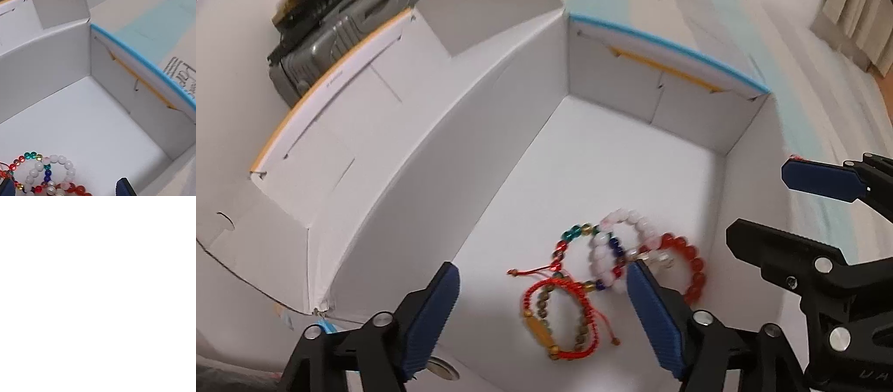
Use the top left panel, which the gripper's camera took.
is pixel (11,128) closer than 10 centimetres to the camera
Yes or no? no
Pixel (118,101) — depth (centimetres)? 32.1
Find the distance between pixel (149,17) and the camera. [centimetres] 58.9
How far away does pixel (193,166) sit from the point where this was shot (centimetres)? 26.7
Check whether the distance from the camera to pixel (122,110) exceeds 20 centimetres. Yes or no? yes
